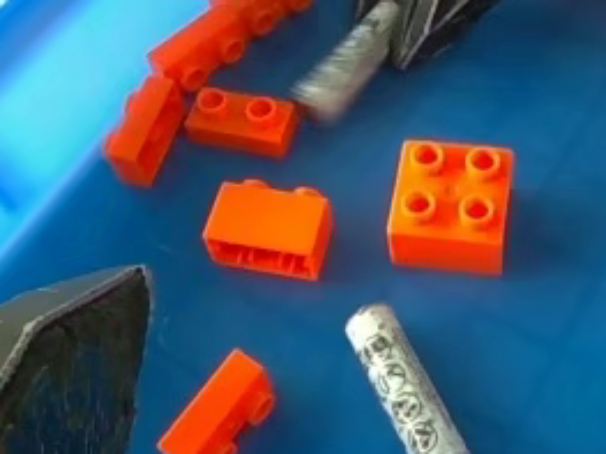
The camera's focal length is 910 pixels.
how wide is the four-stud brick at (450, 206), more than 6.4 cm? No
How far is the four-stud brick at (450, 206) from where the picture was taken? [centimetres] 23.5
